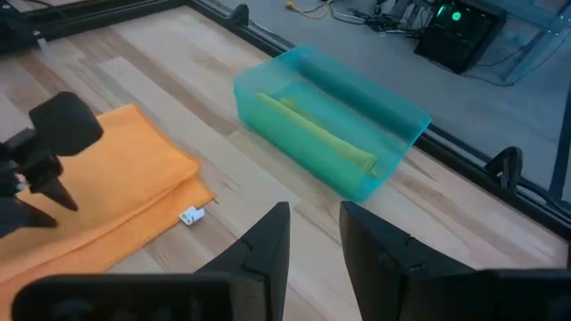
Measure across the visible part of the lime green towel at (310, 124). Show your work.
Real size ≈ 18.6 cm
Opposite edges: (263, 92), (373, 167)
Size in the image = √((373 - 263)² + (167 - 92)²) = 133 px
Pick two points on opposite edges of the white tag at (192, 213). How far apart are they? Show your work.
Real size ≈ 2.6 cm
Opposite edges: (183, 221), (202, 207)
Size in the image = √((202 - 183)² + (221 - 207)²) = 24 px
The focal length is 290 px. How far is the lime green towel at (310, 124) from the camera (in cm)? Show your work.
Distance from the camera = focal length × real size / size in the image = 290 × 18.6 / 133 = 40.6 cm
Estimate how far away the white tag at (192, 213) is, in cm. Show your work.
Distance from the camera = focal length × real size / size in the image = 290 × 2.6 / 24 = 31.4 cm
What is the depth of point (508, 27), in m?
2.256
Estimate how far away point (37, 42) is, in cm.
48.8
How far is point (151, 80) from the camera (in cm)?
48.8
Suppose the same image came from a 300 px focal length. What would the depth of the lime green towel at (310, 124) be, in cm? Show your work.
Distance from the camera = focal length × real size / size in the image = 300 × 18.6 / 133 = 42.0 cm
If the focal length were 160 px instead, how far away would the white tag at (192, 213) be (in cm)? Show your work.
Distance from the camera = focal length × real size / size in the image = 160 × 2.6 / 24 = 17.3 cm
